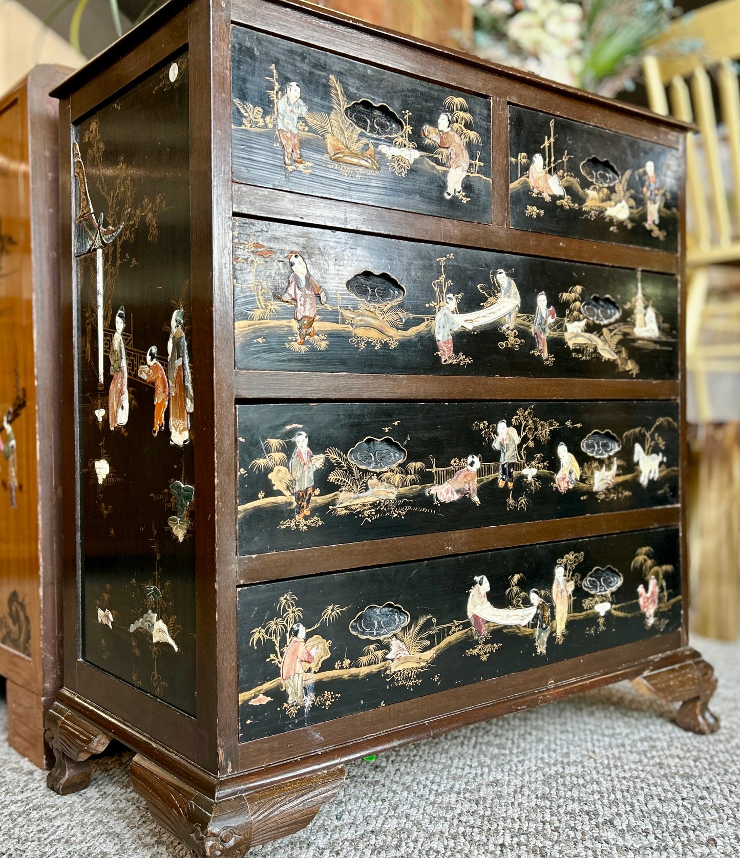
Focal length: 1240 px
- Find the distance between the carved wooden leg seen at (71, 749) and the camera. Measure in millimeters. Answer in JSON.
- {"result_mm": 1511}
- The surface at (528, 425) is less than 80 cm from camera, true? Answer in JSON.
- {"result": false}
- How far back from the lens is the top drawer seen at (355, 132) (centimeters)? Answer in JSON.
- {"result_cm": 138.9}
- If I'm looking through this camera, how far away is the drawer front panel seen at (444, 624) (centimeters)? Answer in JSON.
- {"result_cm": 146.5}
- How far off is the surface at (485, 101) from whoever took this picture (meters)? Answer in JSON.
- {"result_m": 1.499}
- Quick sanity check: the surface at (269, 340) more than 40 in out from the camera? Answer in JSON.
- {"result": true}
